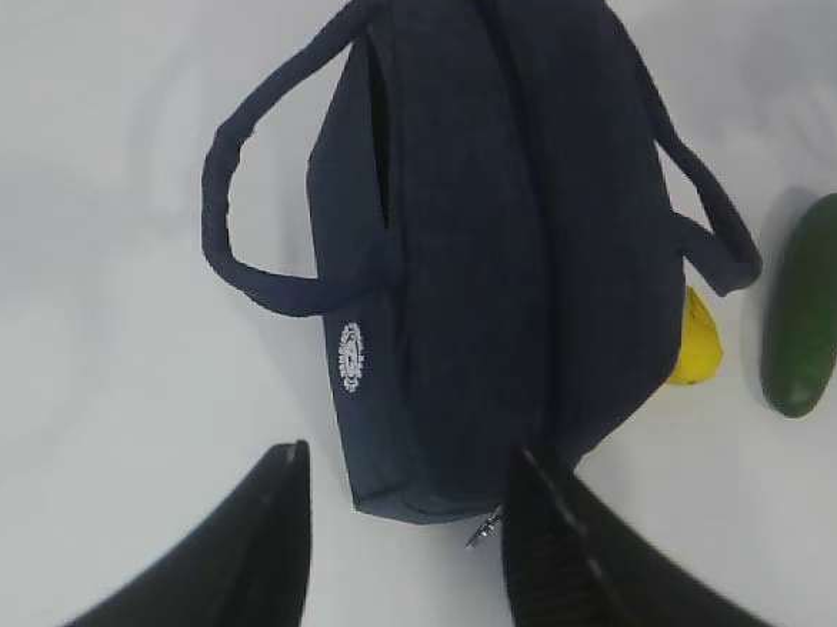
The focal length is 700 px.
Input: What left-right and up-down translation of the end effector aligns it with the bag at [494, 246], leaving depth alone?
Output: Right: 0.029m; up: 0.011m.
Input: Work out how far left or right the cucumber at [812, 303] is from the claw.
Output: Right: 0.256m.
Input: Checking alignment with the lemon at [697, 346]: does the arm go left or right?
Output: Right.
Input: how far in front of the tool tip is the cucumber at [812, 303], along the approach
Output: Around 0.319m.
Input: How far forward, along the gripper's axis, is the lemon at [697, 346] from the tips of the jaws?
Output: Around 0.274m.
